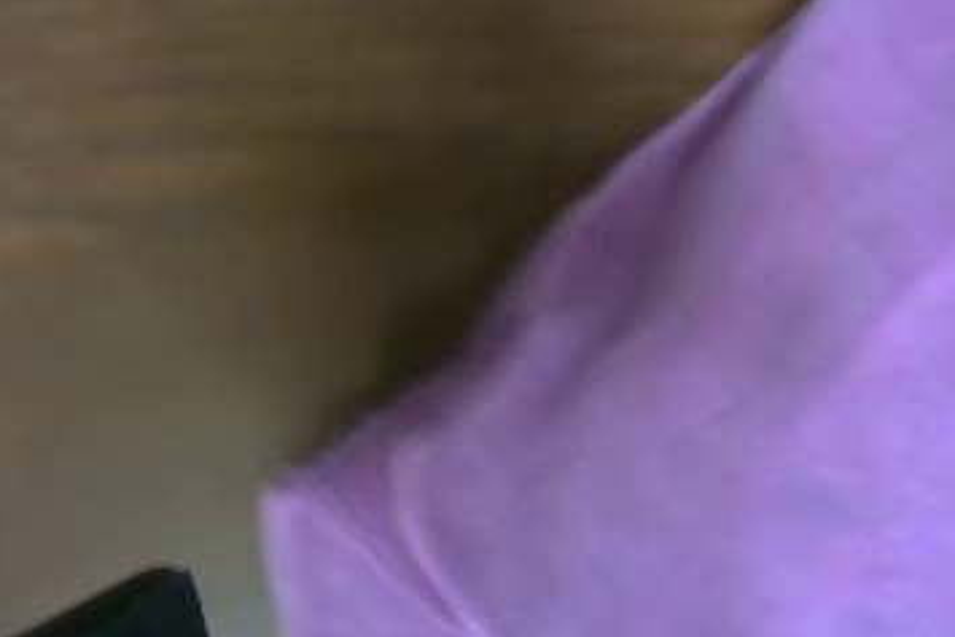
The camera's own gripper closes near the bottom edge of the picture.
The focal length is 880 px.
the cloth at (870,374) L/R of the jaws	Right.
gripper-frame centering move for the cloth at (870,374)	80 mm to the right, 60 mm down.
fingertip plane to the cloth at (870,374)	153 mm.
